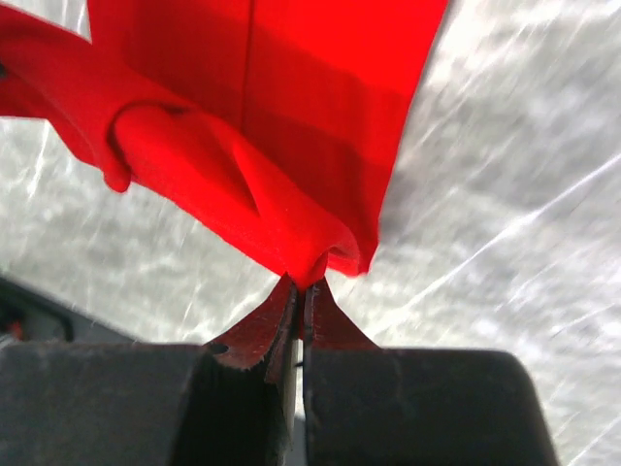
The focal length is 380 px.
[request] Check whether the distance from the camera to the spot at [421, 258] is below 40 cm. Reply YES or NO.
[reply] YES.
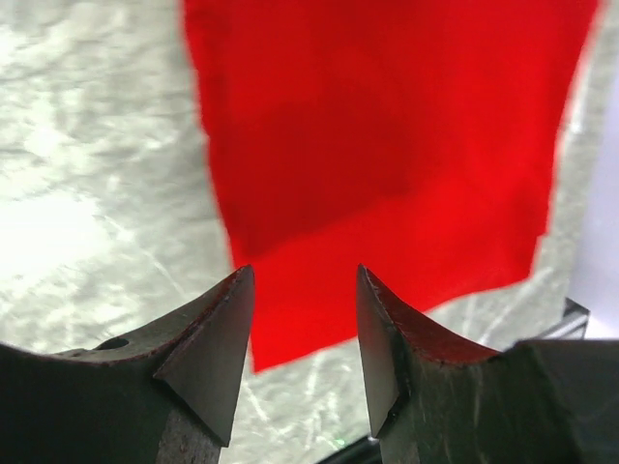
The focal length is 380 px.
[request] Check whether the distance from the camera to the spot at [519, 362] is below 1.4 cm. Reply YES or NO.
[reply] NO.
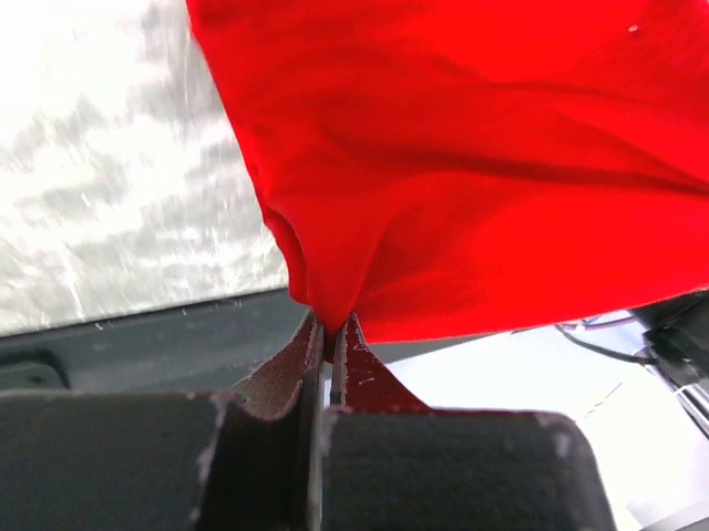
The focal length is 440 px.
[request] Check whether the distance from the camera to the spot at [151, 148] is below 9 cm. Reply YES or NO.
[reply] NO.
